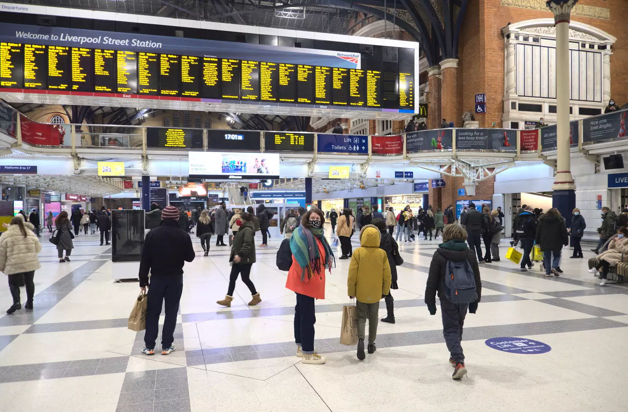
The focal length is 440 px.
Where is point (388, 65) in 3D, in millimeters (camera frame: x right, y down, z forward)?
(3148, -5900, 18531)

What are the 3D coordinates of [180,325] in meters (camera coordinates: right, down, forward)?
(-1.80, 1.60, 5.93)

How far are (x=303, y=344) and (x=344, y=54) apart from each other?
15600 mm

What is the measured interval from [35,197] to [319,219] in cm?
3002

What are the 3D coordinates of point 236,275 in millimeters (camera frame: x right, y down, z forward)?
(-1232, 1110, 7031)

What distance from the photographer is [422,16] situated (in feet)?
85.7

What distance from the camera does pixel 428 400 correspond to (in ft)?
11.7

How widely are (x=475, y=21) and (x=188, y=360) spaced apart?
23776 millimetres

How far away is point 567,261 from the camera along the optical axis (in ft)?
41.1

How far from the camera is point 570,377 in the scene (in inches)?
158

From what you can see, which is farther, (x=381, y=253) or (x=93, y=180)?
(x=93, y=180)

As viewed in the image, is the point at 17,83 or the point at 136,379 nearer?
the point at 136,379

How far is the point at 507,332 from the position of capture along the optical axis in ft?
17.9

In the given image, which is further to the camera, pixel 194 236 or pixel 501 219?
pixel 194 236

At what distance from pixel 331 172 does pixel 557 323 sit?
1469 cm

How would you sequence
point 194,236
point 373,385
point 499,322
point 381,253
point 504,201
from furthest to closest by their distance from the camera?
1. point 194,236
2. point 504,201
3. point 499,322
4. point 381,253
5. point 373,385

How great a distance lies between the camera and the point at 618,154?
1612 centimetres

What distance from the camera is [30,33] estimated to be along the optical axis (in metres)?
15.1

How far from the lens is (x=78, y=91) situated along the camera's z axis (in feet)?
50.8

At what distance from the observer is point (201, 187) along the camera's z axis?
3453cm

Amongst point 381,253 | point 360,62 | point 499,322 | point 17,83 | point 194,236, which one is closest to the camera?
point 381,253

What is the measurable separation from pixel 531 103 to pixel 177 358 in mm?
23671

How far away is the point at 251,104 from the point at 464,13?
1424 centimetres
